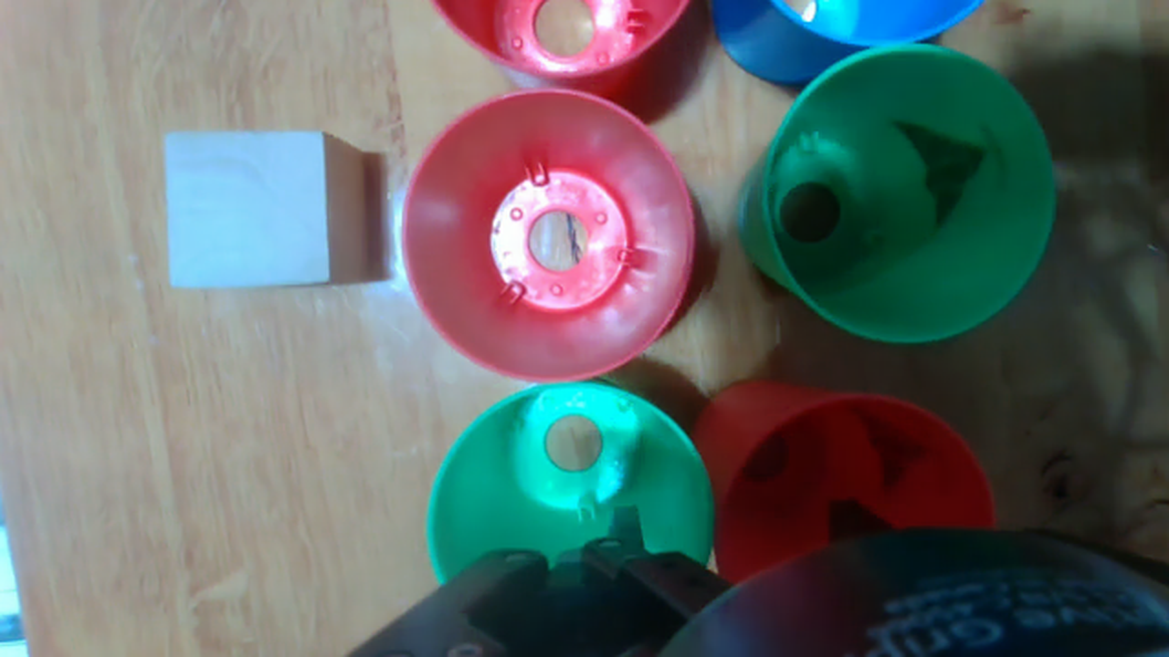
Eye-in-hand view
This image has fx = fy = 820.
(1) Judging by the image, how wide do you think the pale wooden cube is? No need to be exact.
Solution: approximately 62 mm
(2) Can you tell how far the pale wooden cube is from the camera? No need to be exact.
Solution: approximately 252 mm
